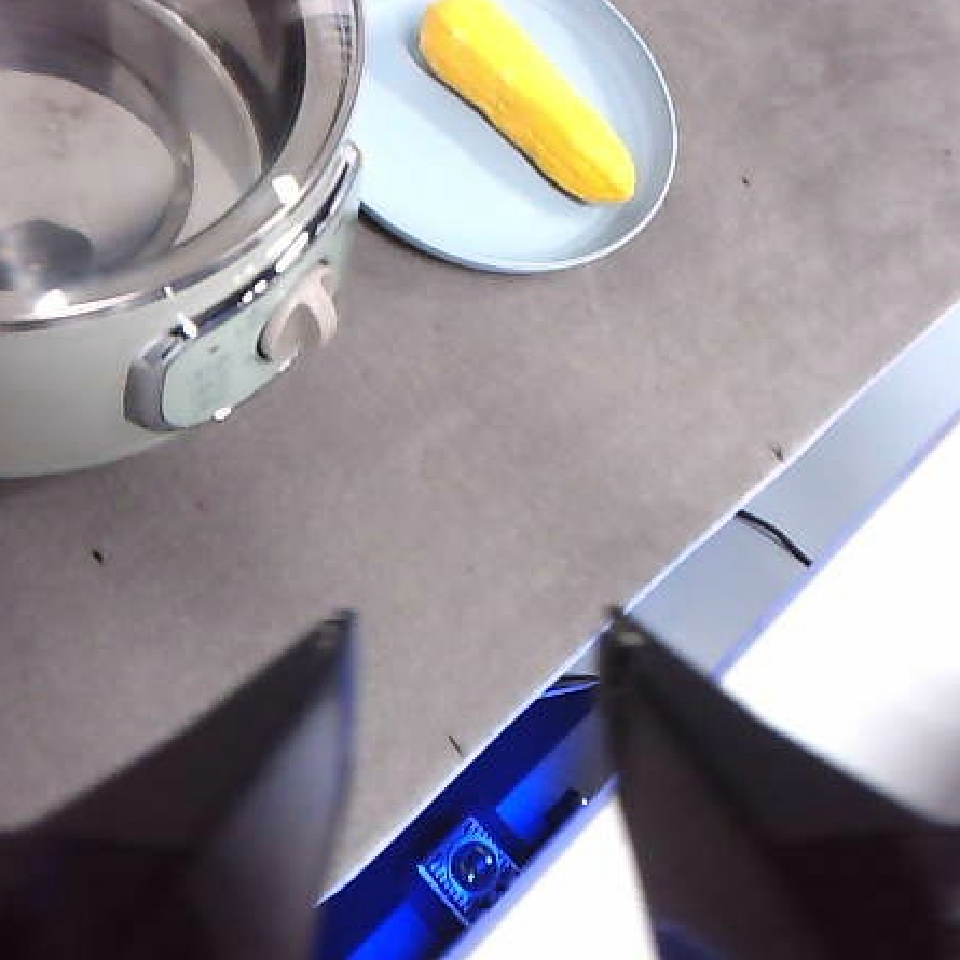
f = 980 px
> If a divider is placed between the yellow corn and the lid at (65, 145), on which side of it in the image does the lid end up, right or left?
left
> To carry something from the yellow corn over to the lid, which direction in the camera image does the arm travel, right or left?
left
